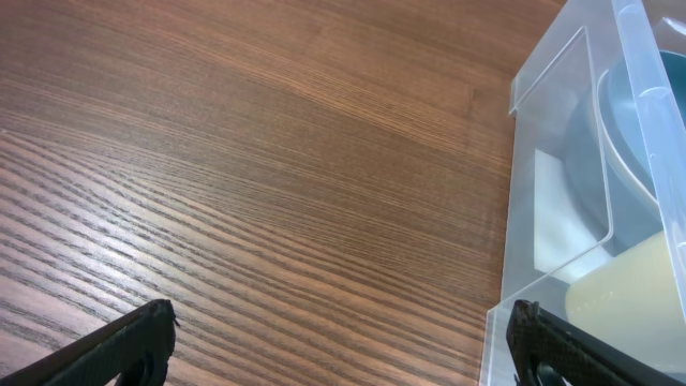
depth at the point at 270,311:
193 millimetres.
depth at the point at 539,248:
238 millimetres.
depth at the point at 644,92:
156 millimetres.
depth at the point at 314,123:
271 millimetres.
